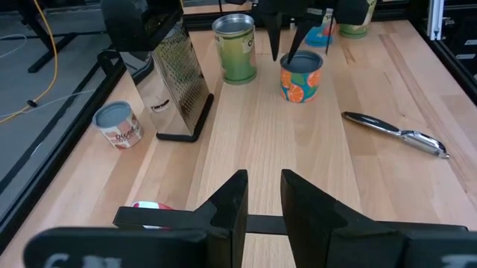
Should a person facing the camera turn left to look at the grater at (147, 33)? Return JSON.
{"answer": "no"}
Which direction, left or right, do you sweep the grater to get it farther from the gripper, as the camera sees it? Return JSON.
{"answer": "left"}
